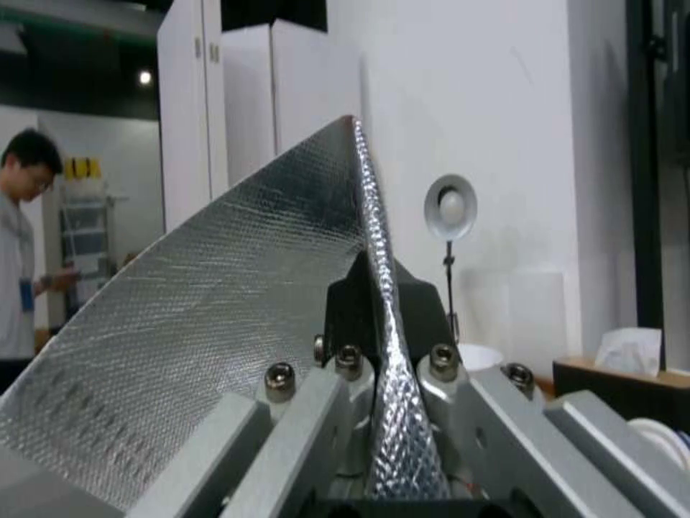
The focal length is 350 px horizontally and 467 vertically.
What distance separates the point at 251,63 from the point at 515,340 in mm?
1377

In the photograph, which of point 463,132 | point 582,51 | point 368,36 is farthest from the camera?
point 368,36

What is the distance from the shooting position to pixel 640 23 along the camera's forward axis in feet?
2.662

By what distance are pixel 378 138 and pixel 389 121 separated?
85 millimetres

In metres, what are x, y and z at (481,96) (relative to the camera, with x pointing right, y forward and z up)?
(0.409, 1.061, 0.376)

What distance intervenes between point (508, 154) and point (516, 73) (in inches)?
6.49

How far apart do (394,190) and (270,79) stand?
69.2 cm

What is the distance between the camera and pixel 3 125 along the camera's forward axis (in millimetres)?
2857

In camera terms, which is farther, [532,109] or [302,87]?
[302,87]

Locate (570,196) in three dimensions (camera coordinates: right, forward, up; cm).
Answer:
(54.4, 84.8, 11.8)

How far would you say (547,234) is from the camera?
89.9 centimetres

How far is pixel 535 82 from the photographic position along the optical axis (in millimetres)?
913

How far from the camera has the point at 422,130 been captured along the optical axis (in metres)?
1.290

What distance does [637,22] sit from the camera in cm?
81.6

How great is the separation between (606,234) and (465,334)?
1.480ft

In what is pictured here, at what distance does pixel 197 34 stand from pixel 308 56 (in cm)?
51.8

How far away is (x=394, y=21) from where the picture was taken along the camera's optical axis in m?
1.398

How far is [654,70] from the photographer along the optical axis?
2.716 ft

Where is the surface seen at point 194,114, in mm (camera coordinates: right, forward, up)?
(-577, 1312, 415)

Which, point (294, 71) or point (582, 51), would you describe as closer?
point (582, 51)

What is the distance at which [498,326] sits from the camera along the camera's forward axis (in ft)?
3.426

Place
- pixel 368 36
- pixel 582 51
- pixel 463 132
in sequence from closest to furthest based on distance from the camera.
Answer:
pixel 582 51 < pixel 463 132 < pixel 368 36

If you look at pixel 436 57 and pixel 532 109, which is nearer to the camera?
pixel 532 109
